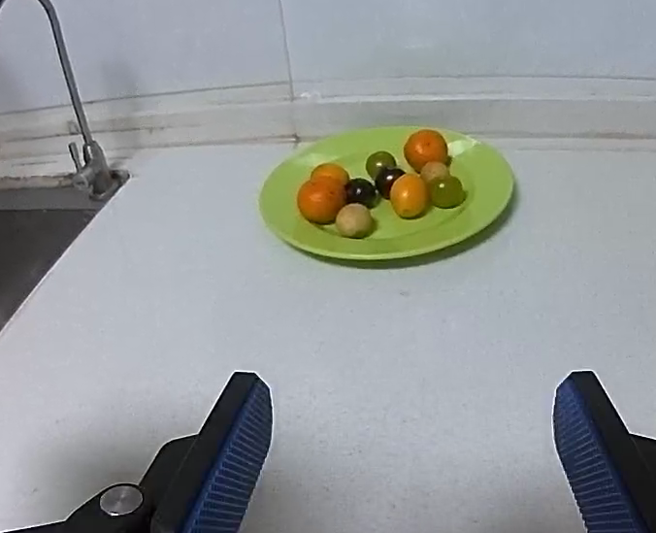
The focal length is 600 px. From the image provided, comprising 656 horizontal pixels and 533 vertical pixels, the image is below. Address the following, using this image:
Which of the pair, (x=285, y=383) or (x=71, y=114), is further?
(x=71, y=114)

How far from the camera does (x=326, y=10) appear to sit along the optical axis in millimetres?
563

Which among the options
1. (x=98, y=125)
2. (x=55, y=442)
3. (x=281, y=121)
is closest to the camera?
(x=55, y=442)

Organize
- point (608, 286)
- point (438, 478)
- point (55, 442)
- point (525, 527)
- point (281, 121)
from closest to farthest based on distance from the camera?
point (525, 527), point (438, 478), point (55, 442), point (608, 286), point (281, 121)

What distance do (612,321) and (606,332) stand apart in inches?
0.49

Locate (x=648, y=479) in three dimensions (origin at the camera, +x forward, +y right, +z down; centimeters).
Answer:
(7.6, 4.7, 3.3)

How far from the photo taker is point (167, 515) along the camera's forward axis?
78mm

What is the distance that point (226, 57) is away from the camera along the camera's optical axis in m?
0.620

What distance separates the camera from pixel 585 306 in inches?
14.78

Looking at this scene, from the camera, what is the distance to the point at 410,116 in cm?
60.1

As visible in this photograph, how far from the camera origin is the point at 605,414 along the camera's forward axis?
9.3 cm

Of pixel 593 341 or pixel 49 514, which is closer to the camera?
pixel 49 514

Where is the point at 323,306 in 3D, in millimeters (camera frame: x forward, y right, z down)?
(419, -3, 28)

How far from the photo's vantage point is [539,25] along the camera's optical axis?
1.711 feet

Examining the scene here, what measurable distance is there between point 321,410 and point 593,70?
0.431m

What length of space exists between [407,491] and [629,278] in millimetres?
228

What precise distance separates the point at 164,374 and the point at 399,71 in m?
0.383

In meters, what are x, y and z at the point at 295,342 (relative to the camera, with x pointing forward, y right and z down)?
(0.394, -0.022, 0.050)

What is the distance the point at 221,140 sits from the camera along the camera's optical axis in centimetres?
66.8

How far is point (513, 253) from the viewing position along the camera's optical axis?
0.433 meters

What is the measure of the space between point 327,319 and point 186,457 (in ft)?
1.041

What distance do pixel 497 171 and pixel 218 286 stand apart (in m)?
0.254

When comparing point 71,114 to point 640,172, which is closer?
point 640,172
